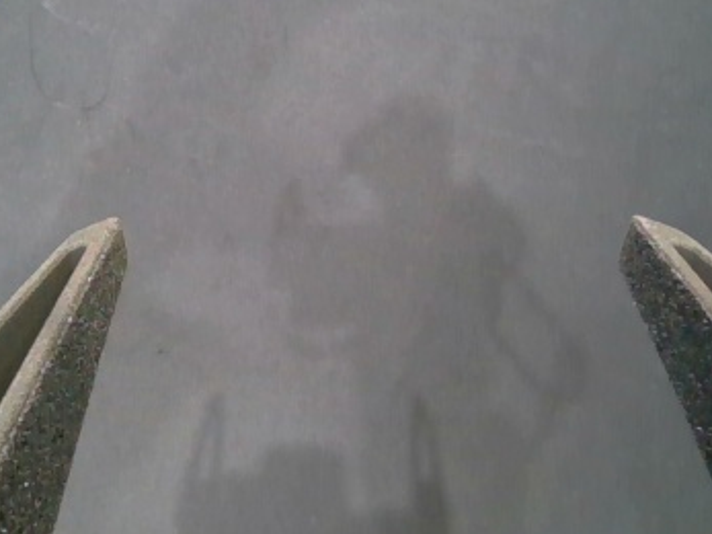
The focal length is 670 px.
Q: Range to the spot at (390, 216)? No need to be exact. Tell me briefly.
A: It's 0.36m away.
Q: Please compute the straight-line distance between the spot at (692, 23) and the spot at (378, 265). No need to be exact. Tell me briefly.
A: About 0.24m apart.
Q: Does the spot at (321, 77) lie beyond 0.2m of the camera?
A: Yes
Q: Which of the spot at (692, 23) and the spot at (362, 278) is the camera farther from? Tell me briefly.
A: The spot at (692, 23) is more distant.
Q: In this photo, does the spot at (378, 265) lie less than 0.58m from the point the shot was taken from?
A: Yes
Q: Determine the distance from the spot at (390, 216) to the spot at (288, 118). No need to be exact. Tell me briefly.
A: Around 0.08m.
